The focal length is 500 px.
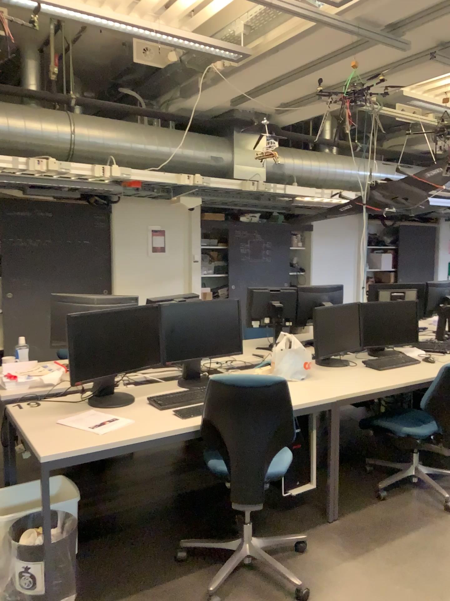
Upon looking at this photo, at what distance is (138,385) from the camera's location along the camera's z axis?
115 inches

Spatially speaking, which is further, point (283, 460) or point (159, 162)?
point (159, 162)

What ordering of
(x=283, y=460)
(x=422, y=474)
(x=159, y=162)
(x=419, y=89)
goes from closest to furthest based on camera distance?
(x=283, y=460) < (x=422, y=474) < (x=419, y=89) < (x=159, y=162)

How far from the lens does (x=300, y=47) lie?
3248 mm

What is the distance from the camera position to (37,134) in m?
3.87

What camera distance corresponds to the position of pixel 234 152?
4.82m

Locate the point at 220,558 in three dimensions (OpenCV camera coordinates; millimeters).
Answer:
(-28, 1289, 2484)

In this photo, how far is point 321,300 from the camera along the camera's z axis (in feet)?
14.3

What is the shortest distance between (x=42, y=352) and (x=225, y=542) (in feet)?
6.39

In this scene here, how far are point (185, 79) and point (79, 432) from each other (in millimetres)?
3034

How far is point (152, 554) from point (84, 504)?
0.66 m

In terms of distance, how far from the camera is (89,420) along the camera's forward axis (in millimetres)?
2367

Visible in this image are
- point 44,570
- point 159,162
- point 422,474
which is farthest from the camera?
point 159,162

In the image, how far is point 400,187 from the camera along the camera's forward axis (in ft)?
14.6

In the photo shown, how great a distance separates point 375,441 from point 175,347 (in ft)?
5.71

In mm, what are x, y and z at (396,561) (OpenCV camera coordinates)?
(846, 1302, 2486)

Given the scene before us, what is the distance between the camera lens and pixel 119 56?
4.18 m

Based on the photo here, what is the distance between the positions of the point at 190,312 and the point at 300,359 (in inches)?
32.1

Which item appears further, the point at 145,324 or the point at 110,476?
the point at 110,476

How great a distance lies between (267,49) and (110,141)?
1.47 m

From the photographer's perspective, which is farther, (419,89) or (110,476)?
(419,89)

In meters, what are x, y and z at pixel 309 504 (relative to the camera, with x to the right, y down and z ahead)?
(0.51, 1.25, 3.04)

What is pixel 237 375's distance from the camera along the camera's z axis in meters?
2.23
